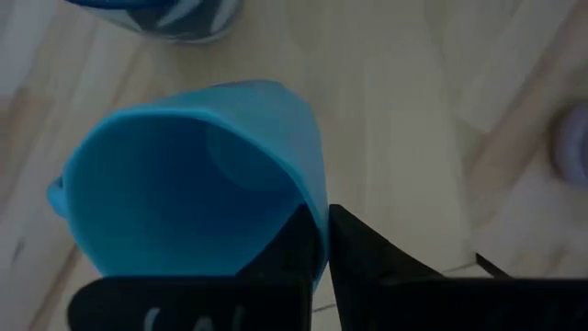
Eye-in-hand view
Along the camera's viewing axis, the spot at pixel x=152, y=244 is 13 cm out.
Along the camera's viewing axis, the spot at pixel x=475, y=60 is 24 cm out.
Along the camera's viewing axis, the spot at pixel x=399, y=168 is 22 cm out.
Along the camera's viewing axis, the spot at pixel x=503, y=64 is 25 cm out.
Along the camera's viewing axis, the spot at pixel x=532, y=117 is 26 cm out.
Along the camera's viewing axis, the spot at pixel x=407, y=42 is 20 cm out.
